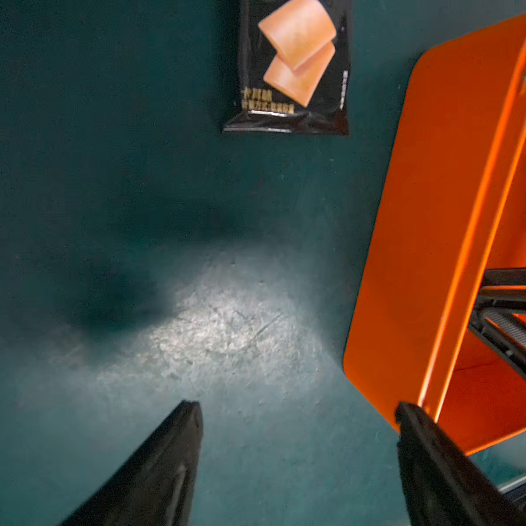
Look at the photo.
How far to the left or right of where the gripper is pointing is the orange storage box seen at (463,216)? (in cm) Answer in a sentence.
Measured sideways from the fingers, the position of the orange storage box seen at (463,216) is 6.4 cm right.

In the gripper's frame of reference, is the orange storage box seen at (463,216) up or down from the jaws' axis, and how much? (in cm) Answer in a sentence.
The up/down move of the end effector in its own frame that lines it up with the orange storage box seen at (463,216) is 4.9 cm up.

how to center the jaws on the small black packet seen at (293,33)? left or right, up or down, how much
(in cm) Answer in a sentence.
Pointing the fingers straight at the small black packet seen at (293,33) calls for a shift of 0.2 cm left and 10.6 cm up.

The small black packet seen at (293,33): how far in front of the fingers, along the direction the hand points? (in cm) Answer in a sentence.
The approach-axis offset between the TCP and the small black packet seen at (293,33) is 6.0 cm.

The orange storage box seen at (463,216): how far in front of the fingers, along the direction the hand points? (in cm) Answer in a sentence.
The gripper's remaining advance to be level with the orange storage box seen at (463,216) is 4.8 cm.

